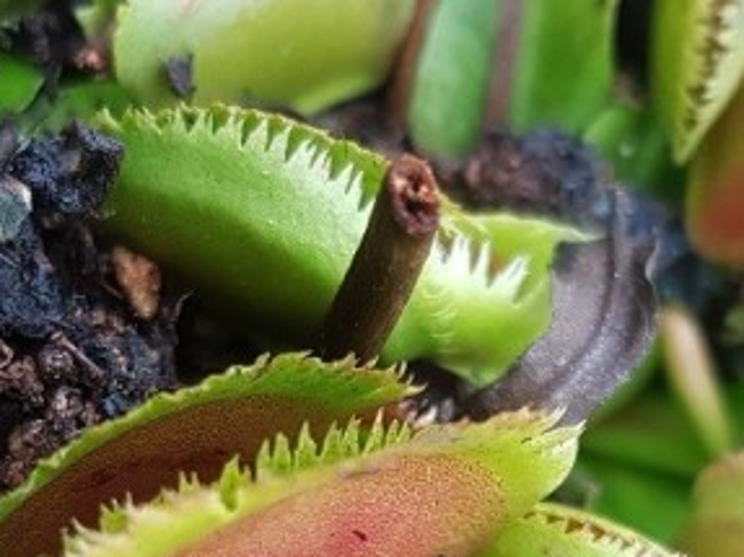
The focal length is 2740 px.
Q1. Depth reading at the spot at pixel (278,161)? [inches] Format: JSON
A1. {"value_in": 4.8}

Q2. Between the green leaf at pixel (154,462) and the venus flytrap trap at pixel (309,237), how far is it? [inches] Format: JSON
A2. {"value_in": 0.5}

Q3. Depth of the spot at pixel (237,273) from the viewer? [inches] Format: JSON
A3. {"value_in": 5.0}

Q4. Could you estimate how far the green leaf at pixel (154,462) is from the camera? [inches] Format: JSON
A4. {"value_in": 4.7}

